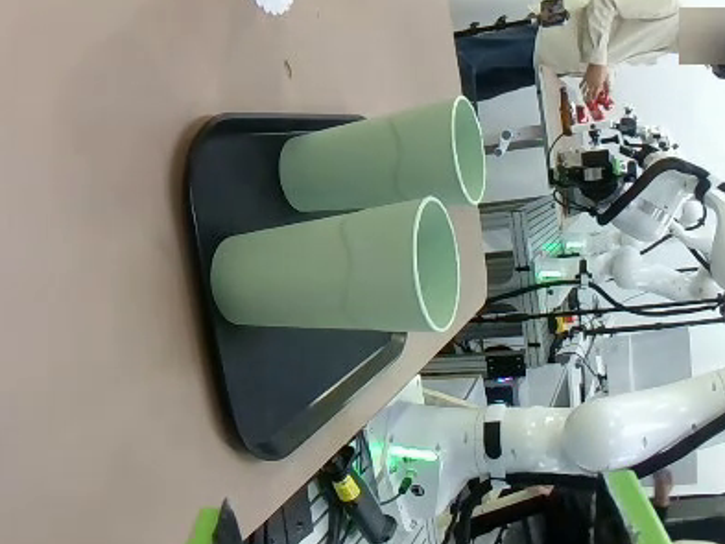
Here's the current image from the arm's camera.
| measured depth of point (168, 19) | 43.4 cm |
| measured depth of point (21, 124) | 31.4 cm |
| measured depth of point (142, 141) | 40.9 cm |
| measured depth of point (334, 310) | 40.9 cm |
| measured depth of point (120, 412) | 37.6 cm |
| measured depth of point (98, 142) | 37.1 cm |
